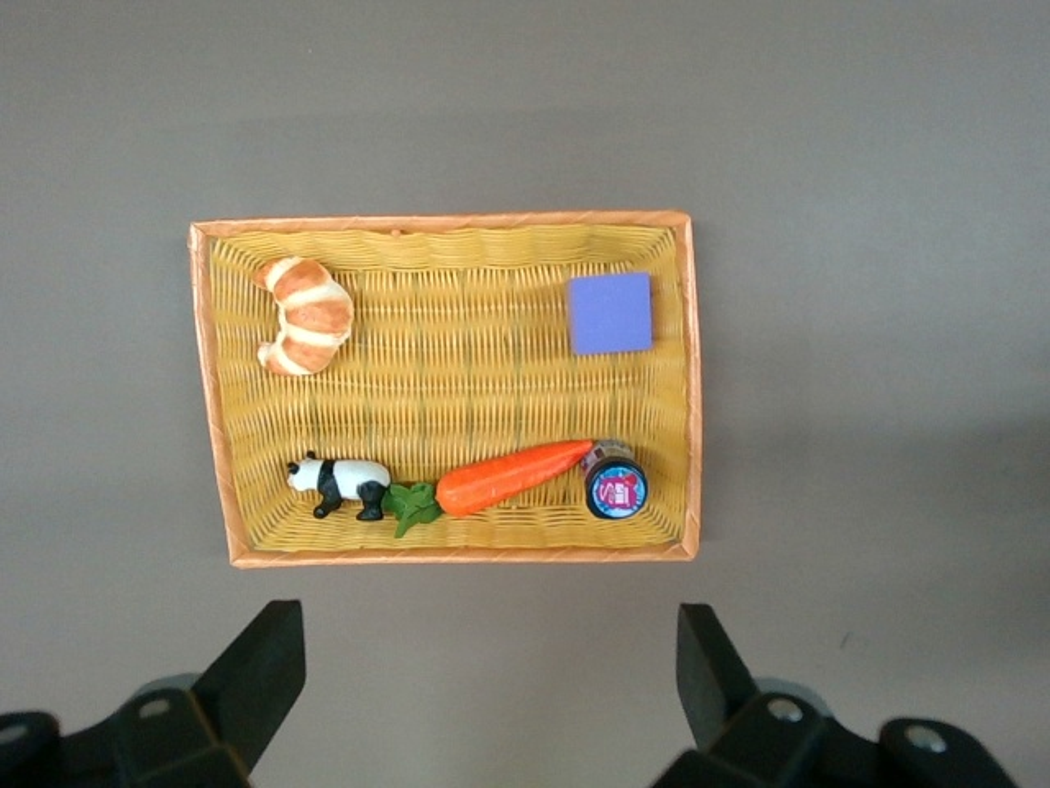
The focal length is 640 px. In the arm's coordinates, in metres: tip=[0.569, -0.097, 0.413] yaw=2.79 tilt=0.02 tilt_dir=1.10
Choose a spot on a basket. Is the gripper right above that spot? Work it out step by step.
Basket: at (456, 370)
Where the gripper would land: (520, 421)
Offset right in the image: about -0.056 m
Offset up in the image: about 0.048 m
Image right, in the arm's axes = (cos(yaw), sin(yaw)) = (cos(2.79), sin(2.79)) = (-0.939, 0.344)
Image up, in the arm's axes = (-sin(yaw), cos(yaw)) = (-0.344, -0.939)
Move = offset right * image right + offset up * image up = -0.056 * (-0.939, 0.344) + 0.048 * (-0.344, -0.939) = (0.036, -0.064) m
Goal = tip + move = (0.569, -0.097) + (0.036, -0.064) = (0.605, -0.161) m
Distance to move = sqrt(0.036^2 + (-0.064)^2) = 0.073 m
Lined up (within 0.02 m)? 0.073 >= 0.02, so no
